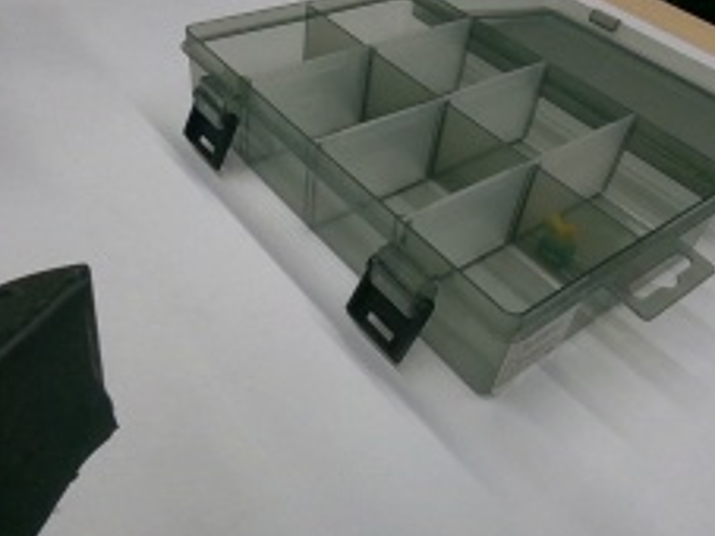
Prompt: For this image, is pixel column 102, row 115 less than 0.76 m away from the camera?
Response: Yes.

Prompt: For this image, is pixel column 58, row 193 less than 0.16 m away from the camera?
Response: No.

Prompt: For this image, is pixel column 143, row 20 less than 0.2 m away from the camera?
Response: No.

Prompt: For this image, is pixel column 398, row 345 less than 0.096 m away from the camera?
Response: No.

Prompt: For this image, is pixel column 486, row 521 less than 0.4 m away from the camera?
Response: Yes.

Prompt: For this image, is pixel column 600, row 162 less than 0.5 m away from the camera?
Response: Yes.

